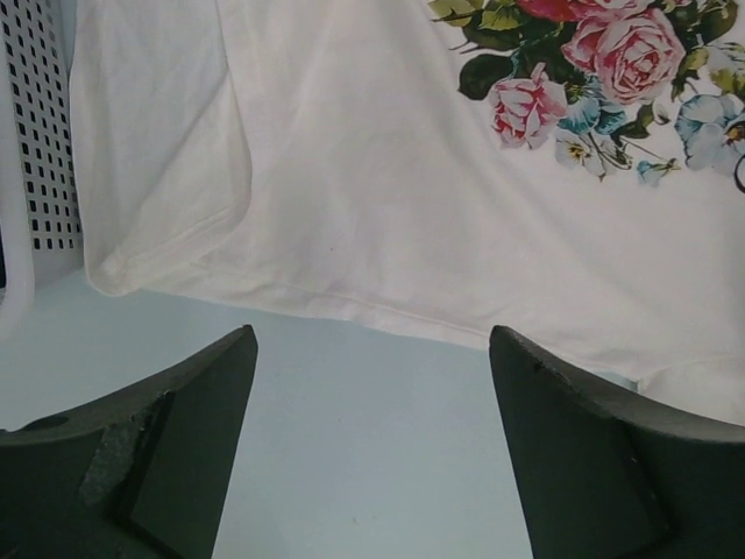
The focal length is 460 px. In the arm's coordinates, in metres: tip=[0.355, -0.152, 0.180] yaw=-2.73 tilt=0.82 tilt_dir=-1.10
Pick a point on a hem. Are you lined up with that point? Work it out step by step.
Hem: at (420, 327)
Going straight down, the gripper lands at: (389, 293)
Error right in the image: about 0.021 m
Error up in the image: about -0.024 m
Image right, in the arm's axes = (cos(yaw), sin(yaw)) = (cos(-2.73), sin(-2.73)) = (-0.916, -0.400)
Image up, in the arm's axes = (-sin(yaw), cos(yaw)) = (0.400, -0.916)
Move = error right * image right + error up * image up = 0.021 * (-0.916, -0.400) + (-0.024) * (0.400, -0.916) = (-0.029, 0.014) m
New position = tip + move = (0.355, -0.152) + (-0.029, 0.014) = (0.326, -0.138) m
Length of the move = sqrt((-0.029)^2 + 0.014^2) = 0.032 m
Lined up (within 0.02 m)? 0.032 >= 0.02, so no
